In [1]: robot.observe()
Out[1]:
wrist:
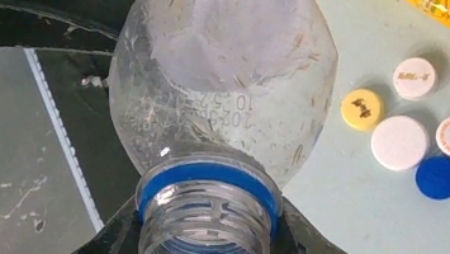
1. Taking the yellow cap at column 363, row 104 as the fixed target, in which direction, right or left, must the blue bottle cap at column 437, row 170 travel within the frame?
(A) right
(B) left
(B) left
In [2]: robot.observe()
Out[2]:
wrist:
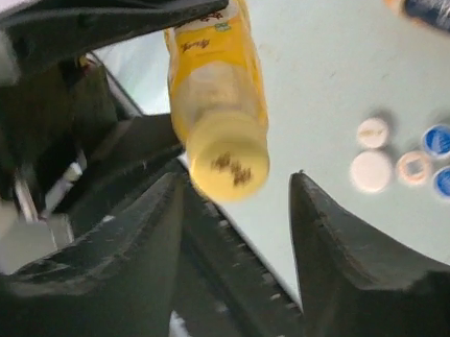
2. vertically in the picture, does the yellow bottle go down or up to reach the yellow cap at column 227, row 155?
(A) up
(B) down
(B) down
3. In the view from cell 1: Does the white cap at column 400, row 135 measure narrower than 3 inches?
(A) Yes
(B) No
(A) Yes
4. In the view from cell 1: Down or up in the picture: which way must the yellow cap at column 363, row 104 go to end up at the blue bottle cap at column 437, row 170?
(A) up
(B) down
(B) down
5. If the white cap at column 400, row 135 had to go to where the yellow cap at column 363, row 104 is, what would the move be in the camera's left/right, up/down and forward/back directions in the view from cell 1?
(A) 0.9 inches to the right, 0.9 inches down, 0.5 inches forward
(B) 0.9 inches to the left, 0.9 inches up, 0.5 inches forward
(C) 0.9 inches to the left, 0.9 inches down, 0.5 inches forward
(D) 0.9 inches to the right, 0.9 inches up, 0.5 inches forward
(B) 0.9 inches to the left, 0.9 inches up, 0.5 inches forward
